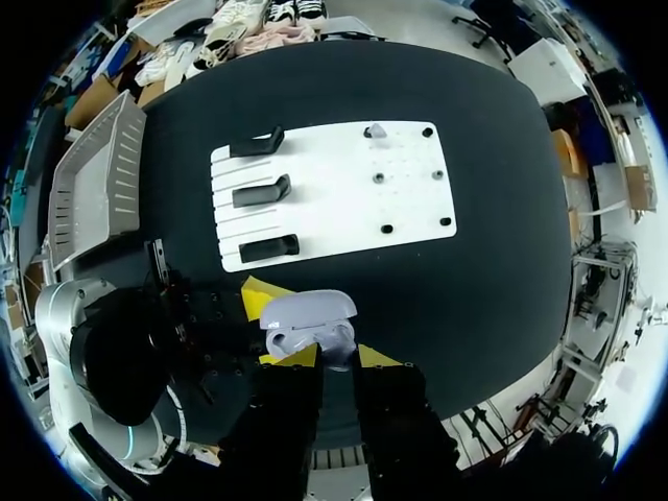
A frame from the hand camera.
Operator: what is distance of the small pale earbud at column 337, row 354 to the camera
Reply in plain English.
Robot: Around 10.1 centimetres.
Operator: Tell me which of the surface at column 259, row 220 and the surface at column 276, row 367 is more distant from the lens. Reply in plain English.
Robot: The surface at column 259, row 220 is further.
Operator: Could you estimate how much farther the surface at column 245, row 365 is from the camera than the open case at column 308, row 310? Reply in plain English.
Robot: The surface at column 245, row 365 is 2.4 centimetres farther back.
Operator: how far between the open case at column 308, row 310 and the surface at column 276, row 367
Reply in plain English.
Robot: Straight line: 3.1 centimetres.
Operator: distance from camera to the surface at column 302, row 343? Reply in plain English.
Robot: The camera is 11.2 centimetres from the surface at column 302, row 343.
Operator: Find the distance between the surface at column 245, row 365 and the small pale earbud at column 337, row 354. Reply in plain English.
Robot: Around 6.9 centimetres.
